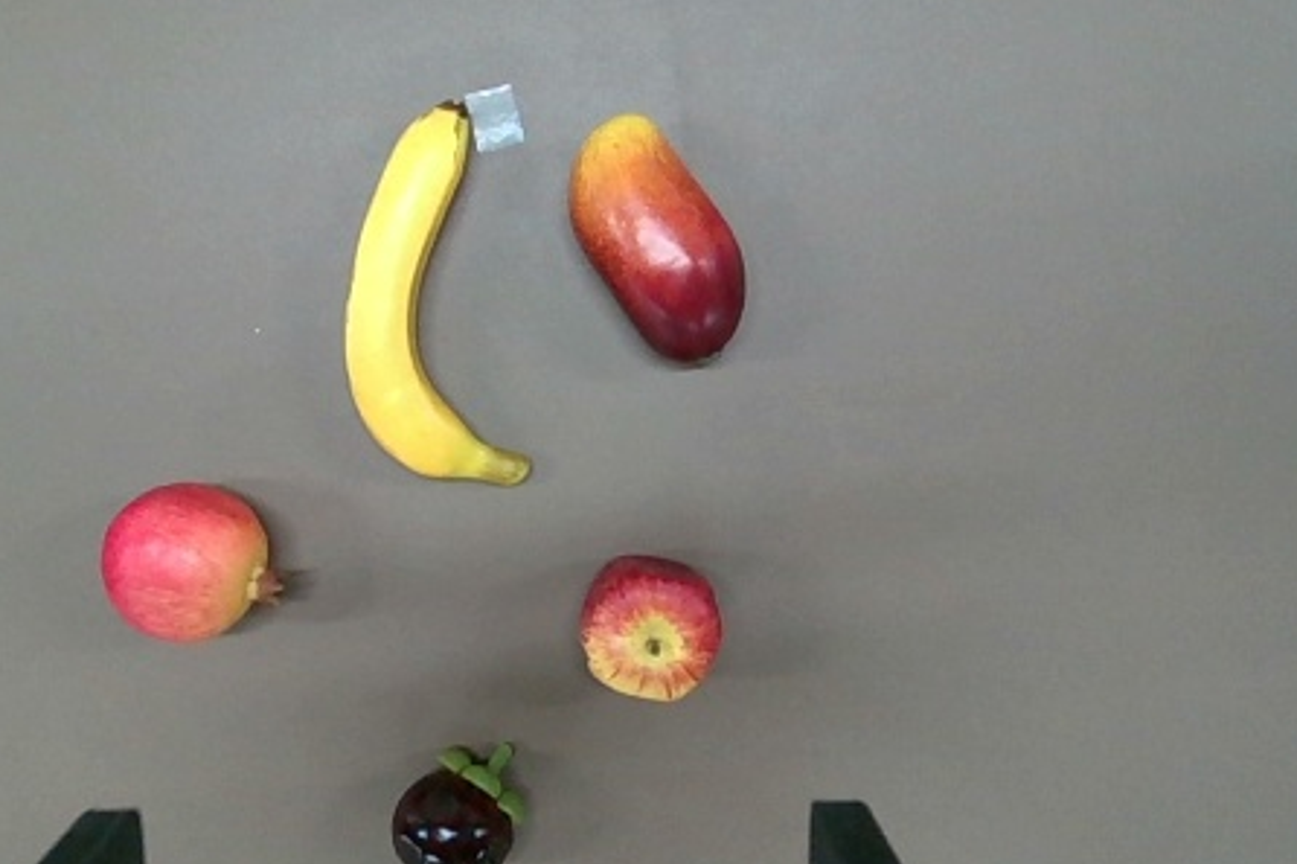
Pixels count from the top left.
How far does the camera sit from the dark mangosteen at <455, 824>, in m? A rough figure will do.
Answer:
0.55 m
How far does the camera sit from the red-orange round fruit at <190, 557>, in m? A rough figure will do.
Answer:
0.53 m
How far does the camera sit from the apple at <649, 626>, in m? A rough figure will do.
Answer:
0.53 m
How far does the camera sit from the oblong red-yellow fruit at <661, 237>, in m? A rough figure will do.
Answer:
0.51 m
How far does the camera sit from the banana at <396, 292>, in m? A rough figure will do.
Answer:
0.54 m
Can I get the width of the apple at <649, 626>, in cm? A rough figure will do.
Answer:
7 cm
